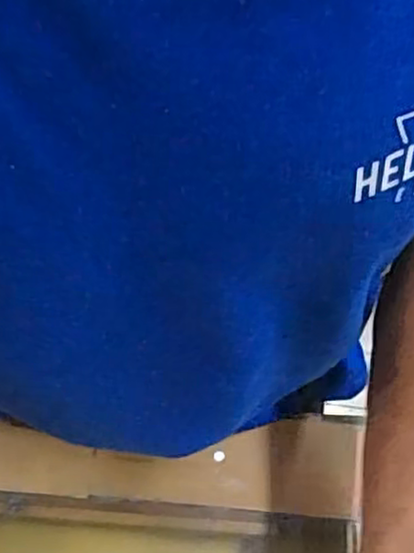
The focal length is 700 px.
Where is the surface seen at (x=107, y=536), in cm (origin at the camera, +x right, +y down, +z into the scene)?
(-7.6, 19.8, 50.3)

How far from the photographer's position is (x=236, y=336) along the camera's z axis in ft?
1.029

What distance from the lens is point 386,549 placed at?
37.3cm

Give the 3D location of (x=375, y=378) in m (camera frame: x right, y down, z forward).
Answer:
(0.103, 0.064, 0.424)

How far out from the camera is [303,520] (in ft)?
1.738

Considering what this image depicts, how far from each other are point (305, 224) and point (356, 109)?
0.145ft

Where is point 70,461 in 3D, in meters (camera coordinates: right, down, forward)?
(-0.102, 0.139, 0.503)

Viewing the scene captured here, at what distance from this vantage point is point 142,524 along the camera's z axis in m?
0.492

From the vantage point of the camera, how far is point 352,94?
208mm

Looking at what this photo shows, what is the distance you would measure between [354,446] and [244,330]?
0.828ft

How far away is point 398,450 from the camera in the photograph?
387mm

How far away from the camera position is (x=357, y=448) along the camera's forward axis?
1.697 ft

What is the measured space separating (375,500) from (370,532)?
1.9 centimetres

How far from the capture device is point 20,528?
1.637 ft

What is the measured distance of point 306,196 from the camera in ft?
0.759
